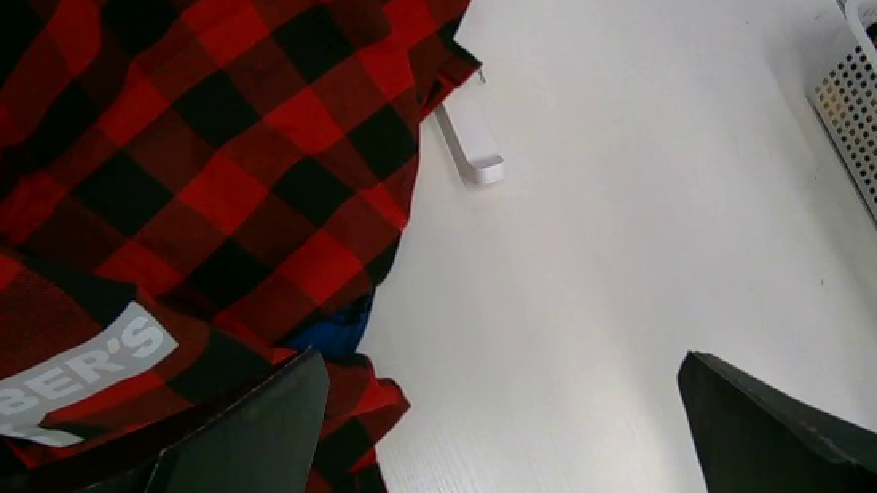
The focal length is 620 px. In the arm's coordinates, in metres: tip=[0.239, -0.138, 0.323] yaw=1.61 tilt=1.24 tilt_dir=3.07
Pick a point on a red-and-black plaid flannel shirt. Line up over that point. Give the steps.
Red-and-black plaid flannel shirt: pixel (209, 88)
Spot straight below the gripper: (369, 464)
Error right in the image ≈ -0.128 m
Error up in the image ≈ 0.218 m
Image right, in the arm's axes = (cos(yaw), sin(yaw)) = (cos(1.61), sin(1.61)) = (-0.039, 0.999)
Image up, in the arm's axes = (-sin(yaw), cos(yaw)) = (-0.999, -0.039)
Move = error right · image right + error up · image up = -0.128 · (-0.039, 0.999) + 0.218 · (-0.999, -0.039) = (-0.213, -0.136) m
New position = tip + move = (0.239, -0.138) + (-0.213, -0.136) = (0.026, -0.274) m
Distance to move = √((-0.213)² + (-0.136)²) = 0.253 m
Lined up already (within 0.02 m)? 0.253 ≥ 0.02, so no
